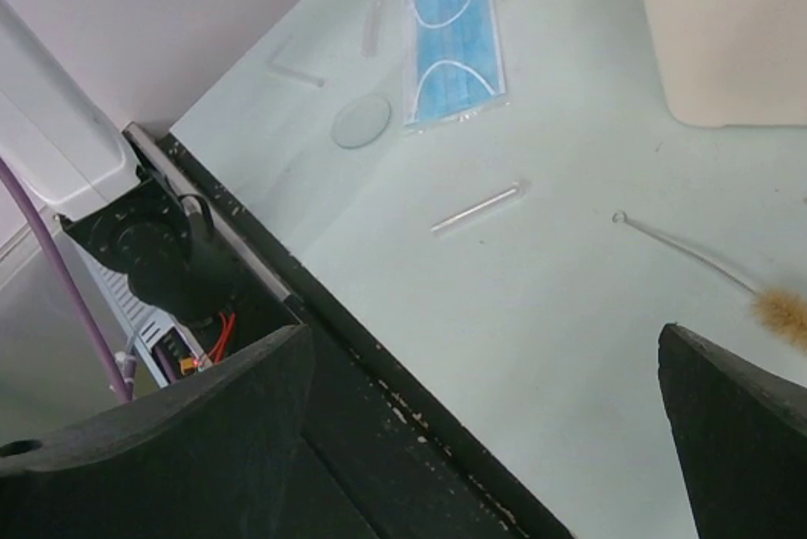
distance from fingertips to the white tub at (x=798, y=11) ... 10.8 inches
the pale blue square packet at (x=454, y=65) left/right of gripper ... Left
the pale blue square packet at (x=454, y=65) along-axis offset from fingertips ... 15.9 inches
